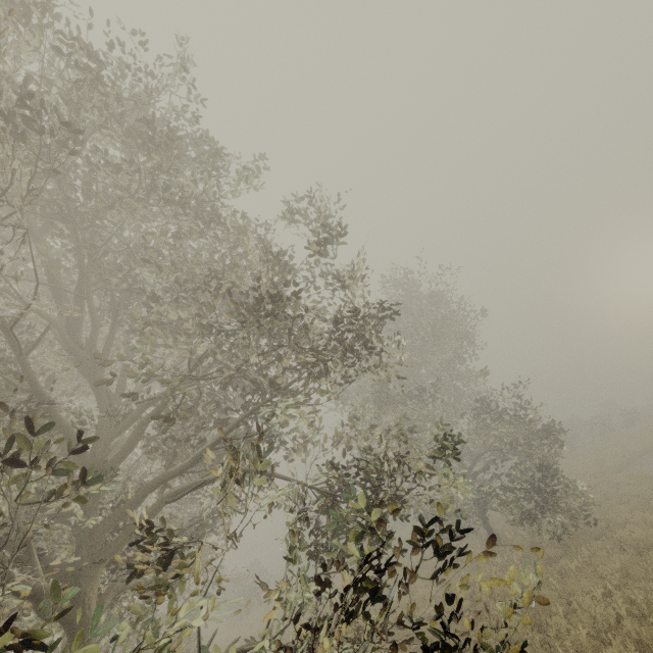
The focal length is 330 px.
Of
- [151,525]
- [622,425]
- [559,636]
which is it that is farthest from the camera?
[622,425]

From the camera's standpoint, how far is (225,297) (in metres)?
7.03

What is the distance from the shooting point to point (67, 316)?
7355 mm

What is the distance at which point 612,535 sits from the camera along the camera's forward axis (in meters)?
12.8

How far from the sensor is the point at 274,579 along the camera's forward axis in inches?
1309

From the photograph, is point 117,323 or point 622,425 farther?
point 622,425

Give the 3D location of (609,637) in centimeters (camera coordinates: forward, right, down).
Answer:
(731, 634, 696)

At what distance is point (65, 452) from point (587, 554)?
16.3 metres

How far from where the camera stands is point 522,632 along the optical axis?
8820 millimetres

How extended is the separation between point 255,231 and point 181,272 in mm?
2276

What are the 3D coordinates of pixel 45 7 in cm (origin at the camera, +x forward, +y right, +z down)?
(507, -437, -496)

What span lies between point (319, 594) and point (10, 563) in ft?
9.75

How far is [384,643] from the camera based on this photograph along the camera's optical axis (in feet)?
38.8

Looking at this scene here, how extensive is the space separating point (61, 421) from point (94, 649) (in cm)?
490

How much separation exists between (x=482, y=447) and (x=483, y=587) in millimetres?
19460

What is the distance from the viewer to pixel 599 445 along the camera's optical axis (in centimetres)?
3012

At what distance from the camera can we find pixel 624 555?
11062 mm

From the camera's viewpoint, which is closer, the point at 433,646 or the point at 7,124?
the point at 433,646

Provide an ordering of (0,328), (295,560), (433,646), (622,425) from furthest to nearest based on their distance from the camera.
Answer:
(622,425)
(0,328)
(295,560)
(433,646)

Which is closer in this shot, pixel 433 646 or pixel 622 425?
pixel 433 646

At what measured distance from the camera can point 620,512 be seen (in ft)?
44.4
